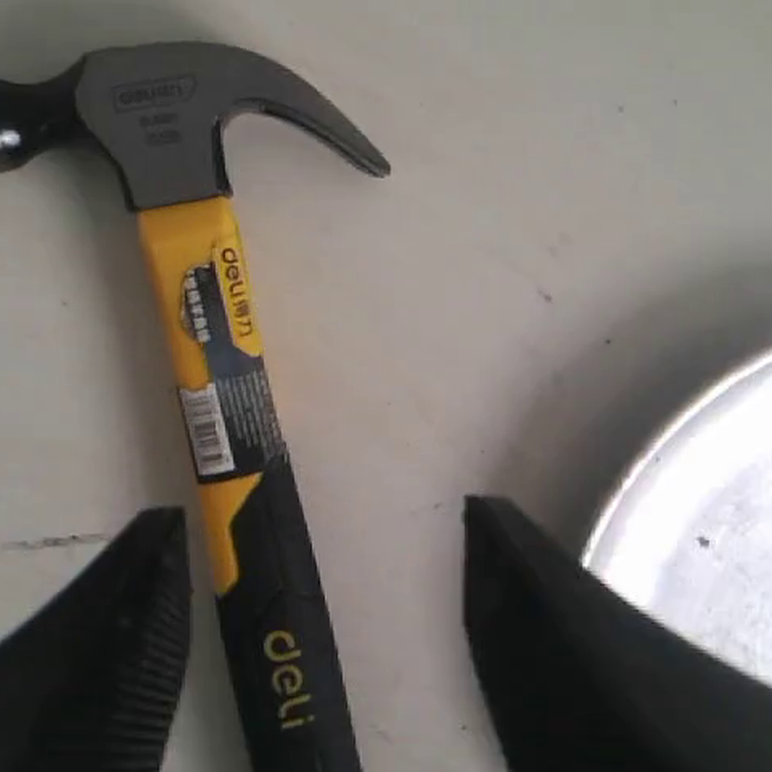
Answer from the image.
TCP approach offset of the black handle (millimetres) = 70
the hammer offset above or below gripper aim (wrist camera) (millimetres) = 60 up
the hammer left-right relation to gripper = left
fingers to the hammer forward along the tool axis (millimetres) = 95
